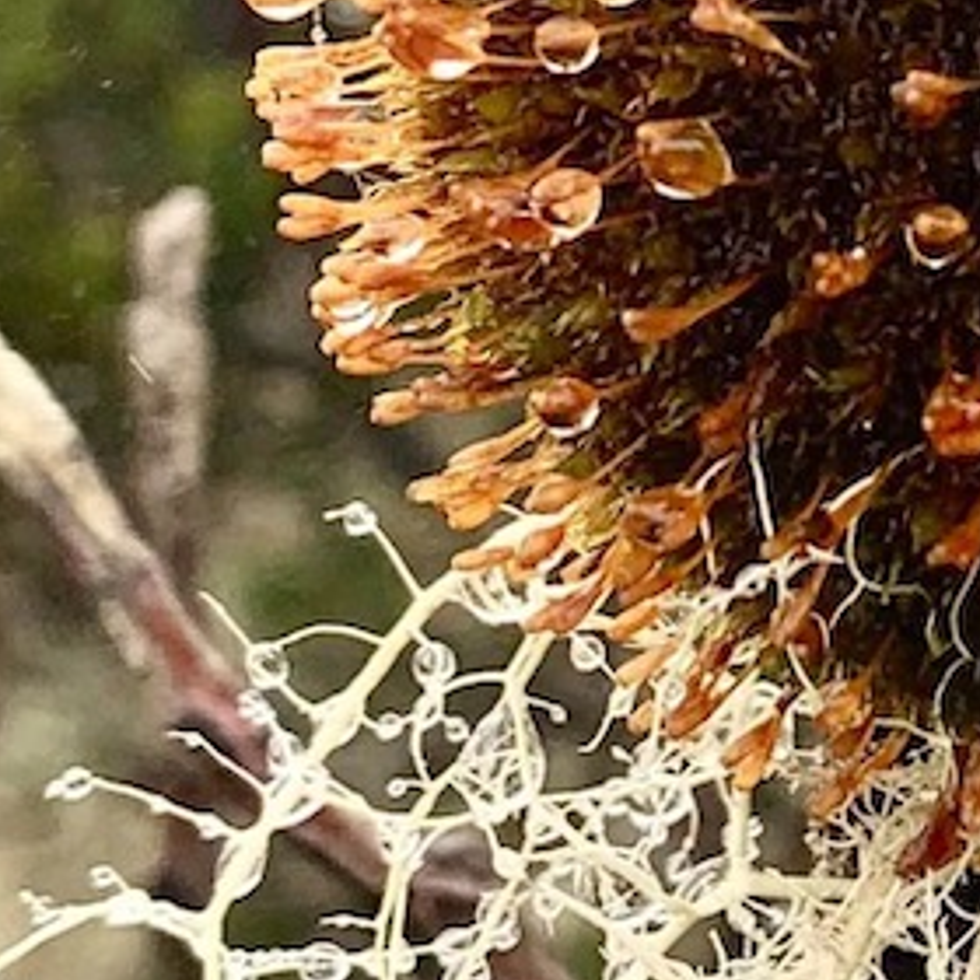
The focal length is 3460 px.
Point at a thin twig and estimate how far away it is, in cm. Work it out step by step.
Position in the image: (169, 372)
Endpoints: (169, 190), (176, 582)
Span in pixels = √((176 - 169)² + (582 - 190)²) = 392 px
Real span ≈ 2.3 cm
Depth = focal length × real span / span in pixels = 3460 × 2.3 / 392 = 20.3 cm
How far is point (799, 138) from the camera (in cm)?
14.4
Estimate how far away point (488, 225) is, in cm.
14.6
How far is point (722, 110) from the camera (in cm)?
14.4
